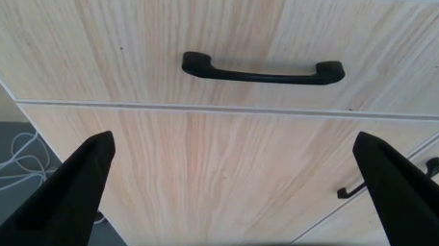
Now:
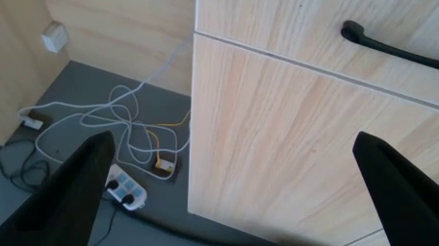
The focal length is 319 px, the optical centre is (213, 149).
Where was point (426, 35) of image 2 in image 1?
[283, 48]
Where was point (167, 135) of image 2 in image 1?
hidden
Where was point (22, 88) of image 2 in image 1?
out of view
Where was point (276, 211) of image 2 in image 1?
[218, 231]
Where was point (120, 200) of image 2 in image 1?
out of view
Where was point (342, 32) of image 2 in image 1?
[183, 68]
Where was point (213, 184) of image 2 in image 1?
[141, 226]
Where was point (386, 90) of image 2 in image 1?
[268, 110]
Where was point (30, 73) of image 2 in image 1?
out of view
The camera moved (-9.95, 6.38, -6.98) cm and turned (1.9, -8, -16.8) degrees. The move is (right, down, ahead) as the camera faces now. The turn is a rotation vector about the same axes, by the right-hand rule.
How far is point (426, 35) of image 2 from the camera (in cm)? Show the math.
In image 1: (283, 48)
Lens distortion: small
Without the rotation = (283, 48) rotated by (-1.9, 8, 16.8) degrees = (356, 87)
Parallax in x = 356 - 426 = -70 px
Pixels from centre = 356 - 213 = 143 px
Depth = (focal length * move right - pixels from centre * move ahead) / parallax = (319 * (-9.95) - 143 * (-6.98)) / (-70) = (-3174.05 - (-998.14)) / (-70) = -2175.91 / (-70) = 31.1 cm
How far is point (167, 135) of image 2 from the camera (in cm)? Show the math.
In image 1: hidden, so can't triangulate
Depth ~ 110.9 cm
